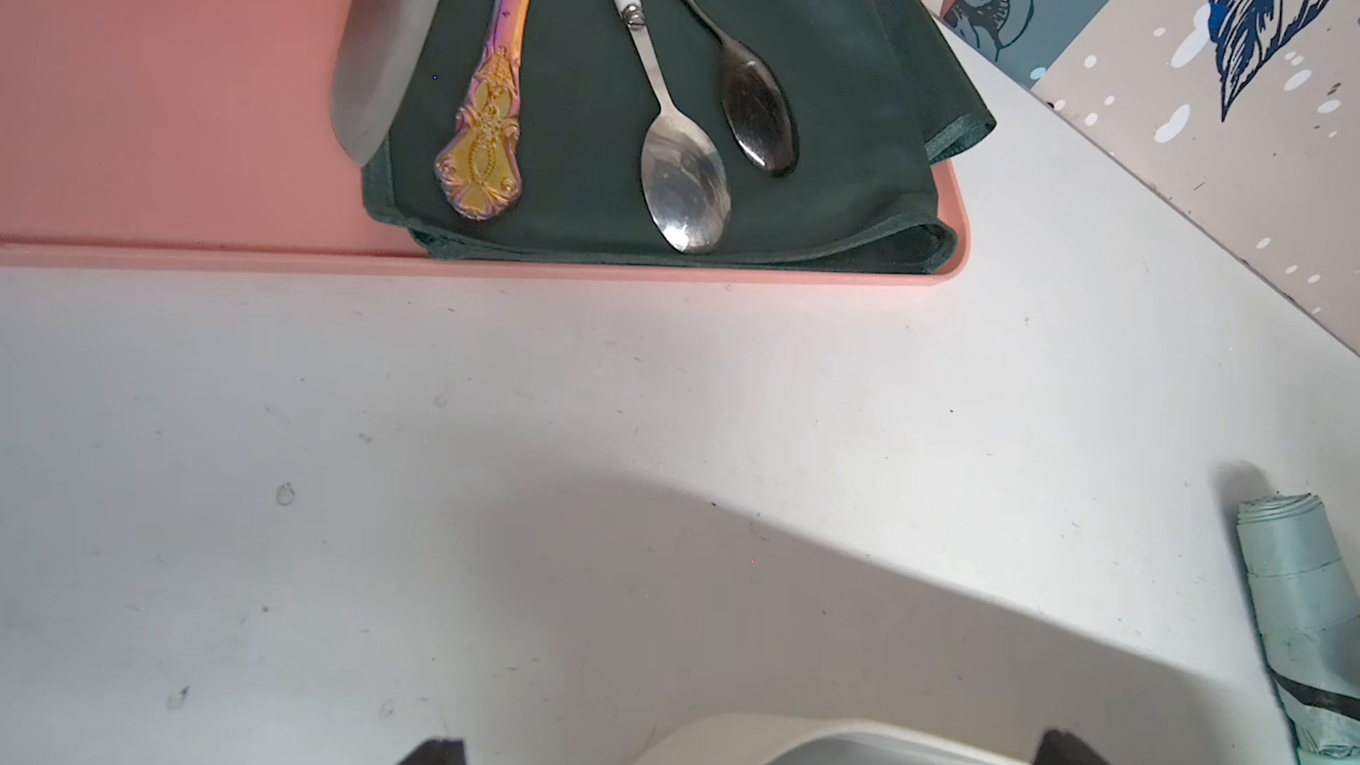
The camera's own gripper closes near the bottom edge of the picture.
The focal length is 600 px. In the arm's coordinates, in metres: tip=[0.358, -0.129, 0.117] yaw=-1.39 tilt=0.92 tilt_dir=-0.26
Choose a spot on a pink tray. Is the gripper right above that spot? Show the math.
Pink tray: pixel (123, 34)
Spot straight below the gripper: (588, 706)
Offset right in the picture ≈ -0.145 m
Offset up in the picture ≈ 0.167 m
Picture right, in the arm's axes = (cos(yaw), sin(yaw)) = (cos(-1.39), sin(-1.39)) = (0.180, -0.984)
Picture up, in the arm's axes = (-sin(yaw), cos(yaw)) = (0.984, 0.180)
Move = offset right × picture right + offset up × picture up = -0.145 × (0.180, -0.984) + 0.167 × (0.984, 0.180) = (0.138, 0.173) m
New position = tip + move = (0.358, -0.129) + (0.138, 0.173) = (0.496, 0.044) m
Distance to move = √(0.138² + 0.173²) = 0.221 m
Lined up (within 0.02 m)? 0.221 ≥ 0.02, so no
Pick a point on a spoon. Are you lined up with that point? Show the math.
Spoon: pixel (754, 101)
Spot straight below the gripper: (588, 706)
Offset right in the picture ≈ 0.047 m
Offset up in the picture ≈ 0.224 m
Picture right, in the arm's axes = (cos(yaw), sin(yaw)) = (cos(-1.39), sin(-1.39)) = (0.180, -0.984)
Picture up, in the arm's axes = (-sin(yaw), cos(yaw)) = (0.984, 0.180)
Move = offset right × picture right + offset up × picture up = 0.047 × (0.180, -0.984) + 0.224 × (0.984, 0.180) = (0.229, -0.006) m
New position = tip + move = (0.358, -0.129) + (0.229, -0.006) = (0.587, -0.135) m
Distance to move = √(0.229² + (-0.006)²) = 0.229 m
Lined up (within 0.02 m)? 0.229 ≥ 0.02, so no
